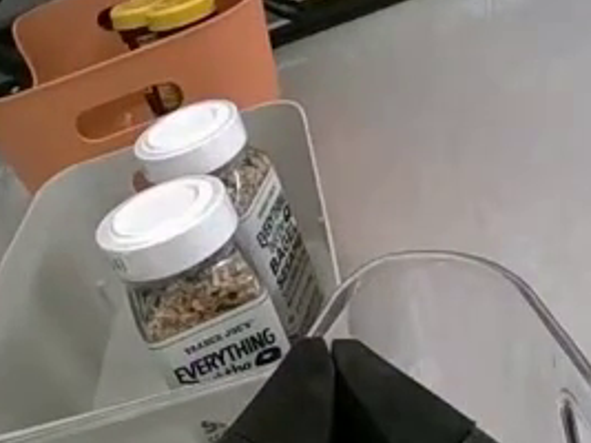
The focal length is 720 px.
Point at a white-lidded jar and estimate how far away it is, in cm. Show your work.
Position in the image: (202, 306)
Endpoints: (132, 309), (247, 261)
Span in the image = √((247 - 132)² + (309 - 261)²) = 125 px
Actual span ≈ 3.9 cm
Distance = focal length · actual span / span in the image = 720 · 3.9 / 125 = 22.5 cm
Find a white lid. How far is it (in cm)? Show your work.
Position in the image: (169, 229)
Endpoints: (109, 257), (228, 198)
Span in the image = √((228 - 109)² + (257 - 198)²) = 133 px
Actual span ≈ 3.8 cm
Distance = focal length · actual span / span in the image = 720 · 3.8 / 133 = 20.6 cm
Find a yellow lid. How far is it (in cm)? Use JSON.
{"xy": [169, 14], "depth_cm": 49.5}
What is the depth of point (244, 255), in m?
0.221
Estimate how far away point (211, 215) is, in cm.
20.8
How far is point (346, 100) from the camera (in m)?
0.513
